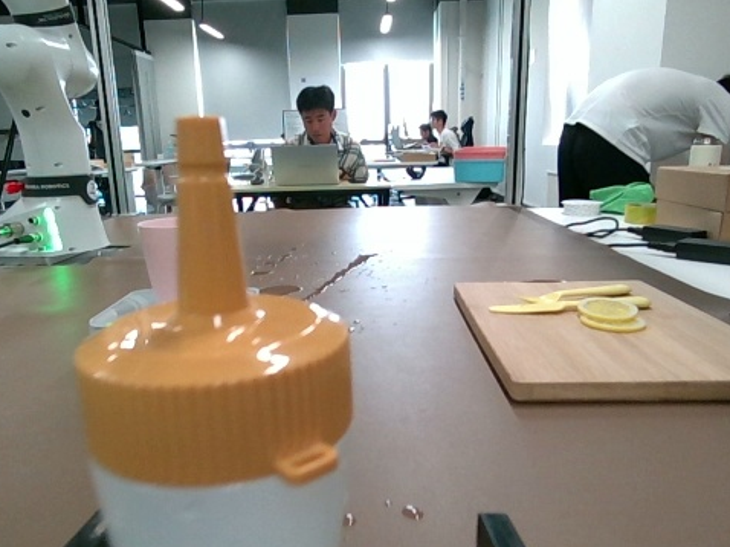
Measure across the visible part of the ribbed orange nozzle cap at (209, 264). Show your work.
Actual size ≈ 5.7 cm
Opposite edges: (205, 117), (216, 484)
Size in the image = √((216 − 205)² + (484 − 117)²) = 367 px
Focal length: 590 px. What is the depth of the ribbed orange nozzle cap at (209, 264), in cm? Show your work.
Distance = focal length × actual size ÷ size in the image = 590 × 5.7 ÷ 367 = 9.2 cm
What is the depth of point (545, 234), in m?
1.222
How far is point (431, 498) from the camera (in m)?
0.331
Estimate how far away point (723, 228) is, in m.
1.053
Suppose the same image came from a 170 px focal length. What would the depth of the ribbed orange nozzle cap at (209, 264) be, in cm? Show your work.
Distance = focal length × actual size ÷ size in the image = 170 × 5.7 ÷ 367 = 2.6 cm
